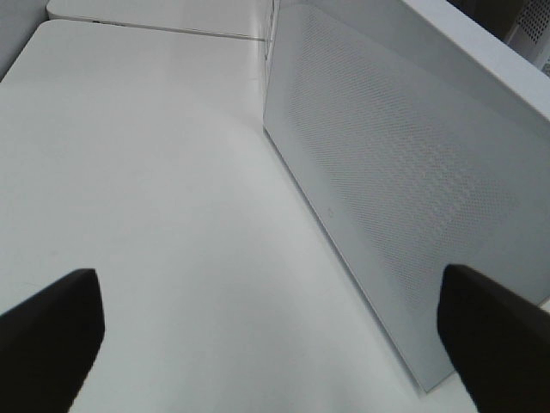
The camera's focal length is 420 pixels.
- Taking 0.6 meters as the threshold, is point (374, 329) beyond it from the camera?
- no
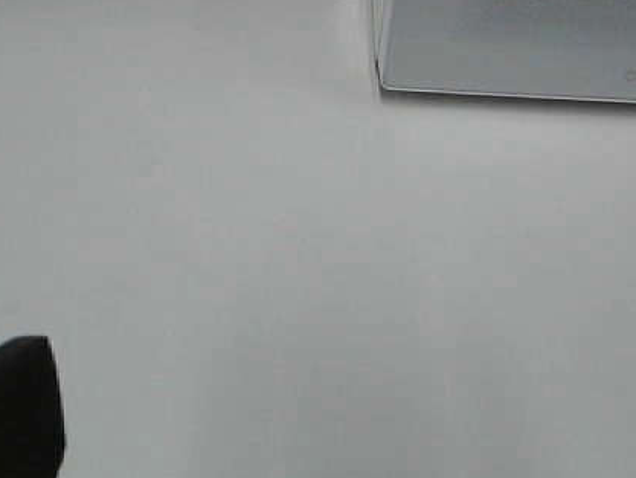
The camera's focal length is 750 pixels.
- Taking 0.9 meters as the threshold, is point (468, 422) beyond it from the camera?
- no
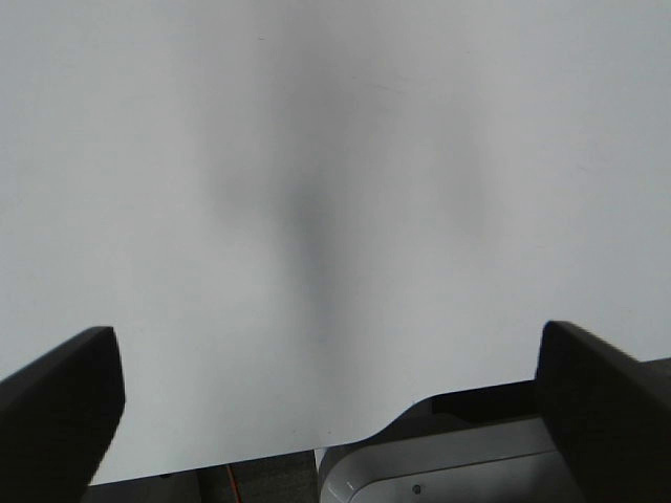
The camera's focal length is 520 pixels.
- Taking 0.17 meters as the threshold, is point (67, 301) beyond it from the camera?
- yes
